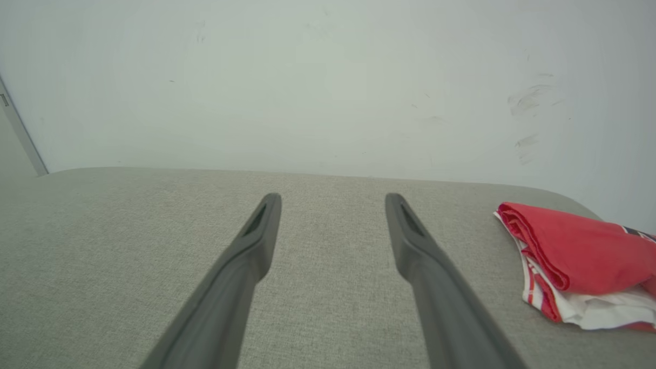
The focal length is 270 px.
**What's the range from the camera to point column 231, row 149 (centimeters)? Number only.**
71.5

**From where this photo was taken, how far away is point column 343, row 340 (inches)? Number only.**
8.1

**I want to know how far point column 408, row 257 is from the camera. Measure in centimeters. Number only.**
8.2

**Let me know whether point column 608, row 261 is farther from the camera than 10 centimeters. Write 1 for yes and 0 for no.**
1

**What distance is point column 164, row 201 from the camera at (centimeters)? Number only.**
40.8

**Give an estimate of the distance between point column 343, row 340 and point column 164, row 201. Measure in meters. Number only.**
0.348

